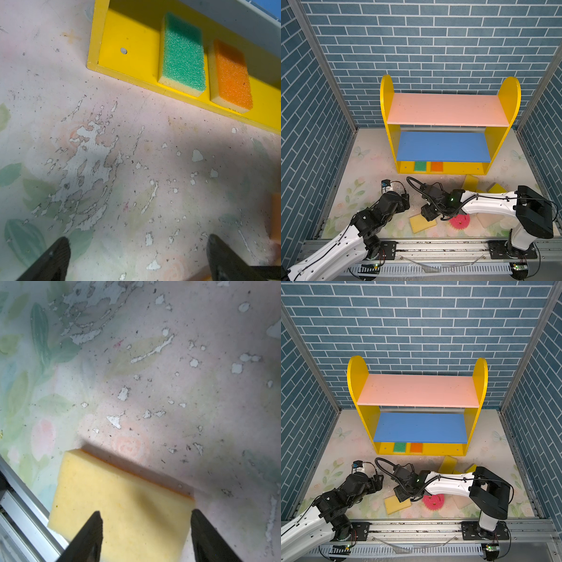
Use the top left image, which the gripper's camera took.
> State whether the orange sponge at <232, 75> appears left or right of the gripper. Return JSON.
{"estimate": "right"}
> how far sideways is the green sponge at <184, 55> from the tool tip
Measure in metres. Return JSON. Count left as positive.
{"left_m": -0.073}
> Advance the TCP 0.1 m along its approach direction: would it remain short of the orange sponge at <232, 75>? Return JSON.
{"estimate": true}
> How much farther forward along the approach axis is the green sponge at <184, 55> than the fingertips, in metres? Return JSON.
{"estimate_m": 0.212}
